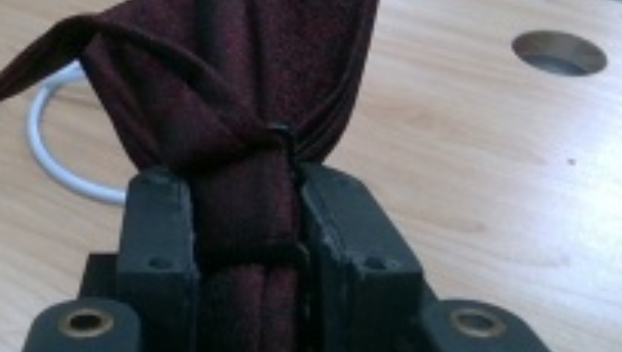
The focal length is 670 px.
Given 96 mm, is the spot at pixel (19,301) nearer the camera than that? no
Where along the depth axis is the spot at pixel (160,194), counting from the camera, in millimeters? 92 mm
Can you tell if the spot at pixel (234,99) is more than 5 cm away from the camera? yes
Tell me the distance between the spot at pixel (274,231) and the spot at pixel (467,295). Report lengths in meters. 0.186 m
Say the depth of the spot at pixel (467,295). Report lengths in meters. 0.261 m
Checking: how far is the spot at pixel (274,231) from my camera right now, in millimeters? 90 mm
